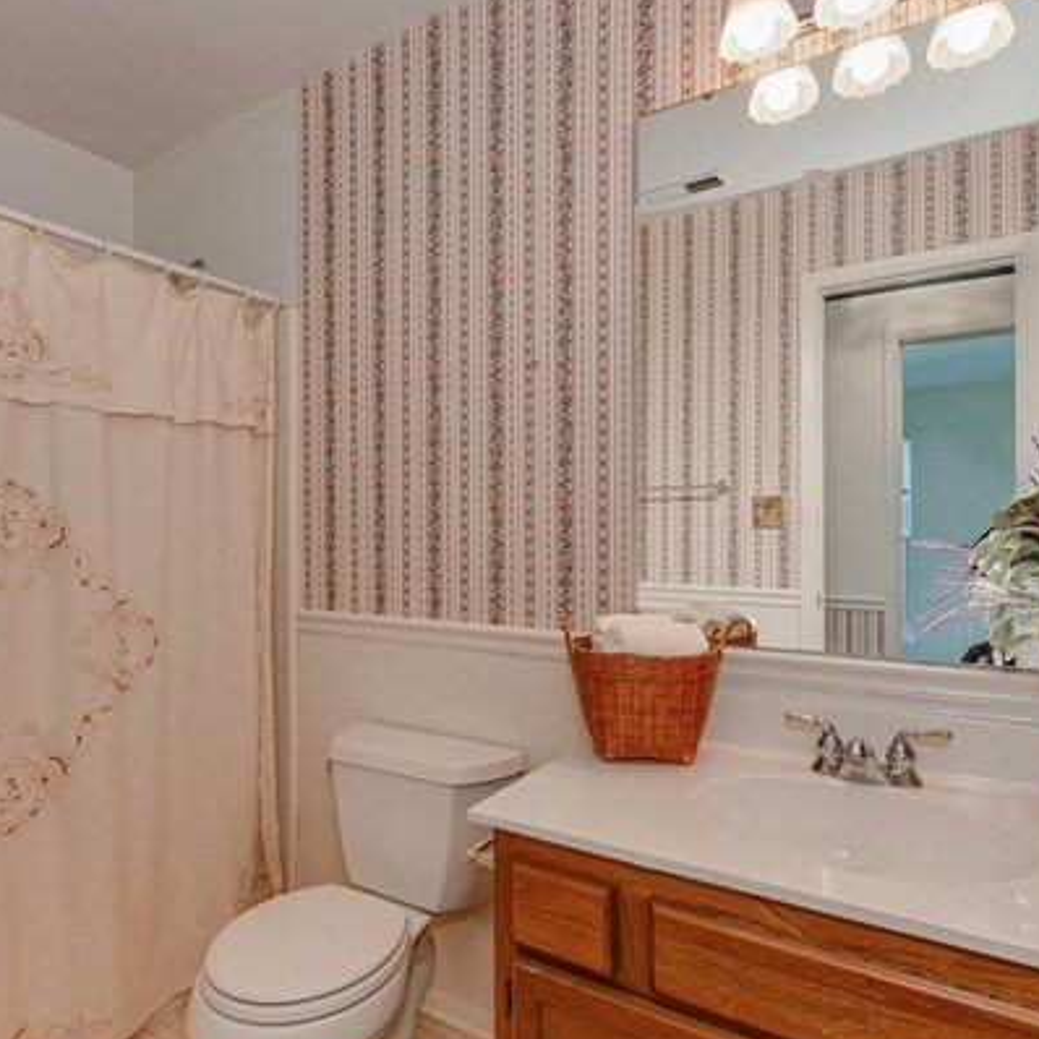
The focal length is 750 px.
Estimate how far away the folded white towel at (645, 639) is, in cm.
132.6
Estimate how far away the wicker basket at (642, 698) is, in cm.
130.2
